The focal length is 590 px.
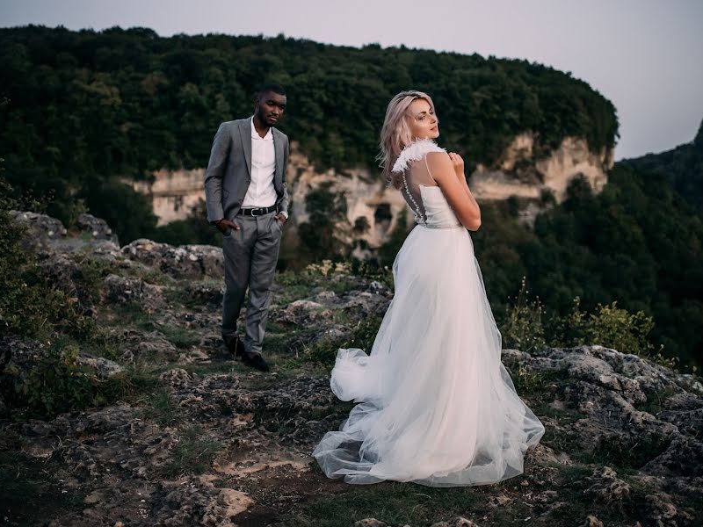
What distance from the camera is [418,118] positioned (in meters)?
3.28

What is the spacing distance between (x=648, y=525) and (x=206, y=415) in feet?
8.31

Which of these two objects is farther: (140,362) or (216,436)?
(140,362)

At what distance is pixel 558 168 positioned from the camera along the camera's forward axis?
50.9 meters

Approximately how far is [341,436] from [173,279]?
475cm

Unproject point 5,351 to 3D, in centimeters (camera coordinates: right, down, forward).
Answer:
(-229, 59, 393)

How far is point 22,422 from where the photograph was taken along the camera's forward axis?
11.1 feet

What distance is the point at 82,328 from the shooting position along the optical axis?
16.4 feet

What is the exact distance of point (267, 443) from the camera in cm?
350

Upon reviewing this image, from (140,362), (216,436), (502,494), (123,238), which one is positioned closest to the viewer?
(502,494)

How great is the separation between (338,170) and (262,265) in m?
40.9

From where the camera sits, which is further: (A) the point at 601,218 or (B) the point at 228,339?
(A) the point at 601,218

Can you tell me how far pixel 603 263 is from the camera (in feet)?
142

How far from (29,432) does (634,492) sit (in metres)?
3.20

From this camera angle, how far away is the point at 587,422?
376 cm

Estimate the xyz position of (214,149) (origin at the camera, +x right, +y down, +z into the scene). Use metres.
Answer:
(-1.07, -0.89, 4.62)

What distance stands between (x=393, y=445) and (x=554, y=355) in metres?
2.31

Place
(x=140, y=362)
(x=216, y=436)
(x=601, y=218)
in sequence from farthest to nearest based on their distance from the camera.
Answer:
(x=601, y=218), (x=140, y=362), (x=216, y=436)

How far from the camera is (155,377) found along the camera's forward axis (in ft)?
13.7

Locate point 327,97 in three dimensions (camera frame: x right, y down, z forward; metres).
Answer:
(-1.94, -13.39, 47.69)

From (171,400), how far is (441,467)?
73.2 inches

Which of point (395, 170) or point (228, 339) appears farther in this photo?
point (228, 339)

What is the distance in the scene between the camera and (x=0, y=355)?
390 centimetres
